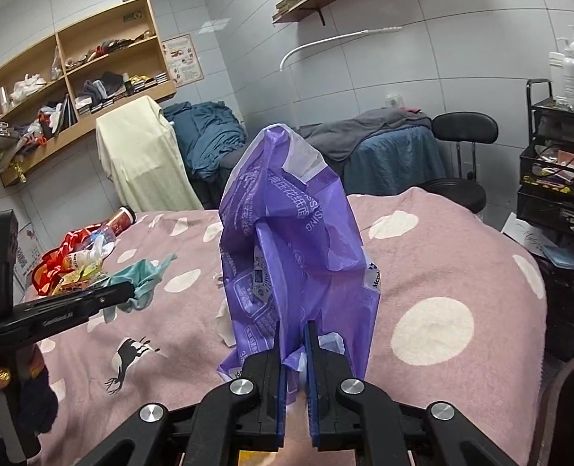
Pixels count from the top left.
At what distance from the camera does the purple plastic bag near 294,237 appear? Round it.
13 cm
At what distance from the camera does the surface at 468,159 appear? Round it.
107 cm
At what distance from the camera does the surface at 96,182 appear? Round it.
186 cm
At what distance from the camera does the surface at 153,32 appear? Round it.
156 cm
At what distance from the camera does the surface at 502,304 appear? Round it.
20 cm
